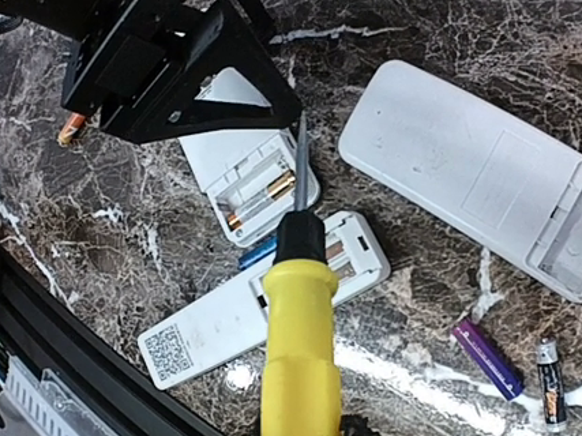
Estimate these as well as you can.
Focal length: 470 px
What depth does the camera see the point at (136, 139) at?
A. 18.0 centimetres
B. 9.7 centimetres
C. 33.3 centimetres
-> A
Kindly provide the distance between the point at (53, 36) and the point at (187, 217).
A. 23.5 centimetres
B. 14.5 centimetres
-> A
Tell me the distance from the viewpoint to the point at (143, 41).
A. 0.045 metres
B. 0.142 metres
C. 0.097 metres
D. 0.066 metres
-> B
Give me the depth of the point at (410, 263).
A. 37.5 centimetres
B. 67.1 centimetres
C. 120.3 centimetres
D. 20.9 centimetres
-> D
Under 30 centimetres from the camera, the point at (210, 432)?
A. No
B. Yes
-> B
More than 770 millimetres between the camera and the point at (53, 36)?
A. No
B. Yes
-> A
